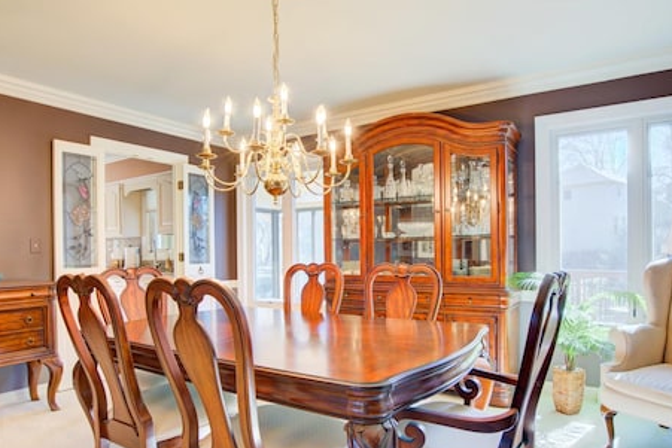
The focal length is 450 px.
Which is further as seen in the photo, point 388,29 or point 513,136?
point 513,136

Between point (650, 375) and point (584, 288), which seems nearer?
point (650, 375)

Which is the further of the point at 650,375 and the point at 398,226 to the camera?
the point at 398,226

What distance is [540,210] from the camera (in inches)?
136

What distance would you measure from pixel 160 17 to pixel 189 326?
2001mm

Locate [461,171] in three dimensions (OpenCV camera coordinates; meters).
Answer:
(0.98, -0.40, 3.49)

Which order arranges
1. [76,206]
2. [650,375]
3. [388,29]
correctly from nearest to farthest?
[650,375] < [388,29] < [76,206]

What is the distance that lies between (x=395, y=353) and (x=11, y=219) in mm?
3396

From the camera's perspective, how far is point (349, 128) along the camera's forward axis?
2.23 m

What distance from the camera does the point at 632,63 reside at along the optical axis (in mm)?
3109

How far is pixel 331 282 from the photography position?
119 inches

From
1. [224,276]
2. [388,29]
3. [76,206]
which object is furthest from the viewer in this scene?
[224,276]

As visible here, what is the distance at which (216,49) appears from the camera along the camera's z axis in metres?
3.02

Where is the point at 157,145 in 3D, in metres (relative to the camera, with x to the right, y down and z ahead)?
(-1.78, -0.77, 4.60)

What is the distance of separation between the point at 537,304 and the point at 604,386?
4.97 ft

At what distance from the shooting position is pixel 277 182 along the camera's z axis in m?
2.22

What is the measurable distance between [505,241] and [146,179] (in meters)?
5.01

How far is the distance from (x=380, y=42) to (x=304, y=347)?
205 centimetres

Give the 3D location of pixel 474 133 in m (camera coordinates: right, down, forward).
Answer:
(1.05, -0.68, 3.39)

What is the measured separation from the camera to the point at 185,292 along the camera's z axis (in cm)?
129

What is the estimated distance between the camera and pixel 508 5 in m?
2.45

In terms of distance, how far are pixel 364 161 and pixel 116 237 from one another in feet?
14.4

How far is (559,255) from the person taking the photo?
3397mm
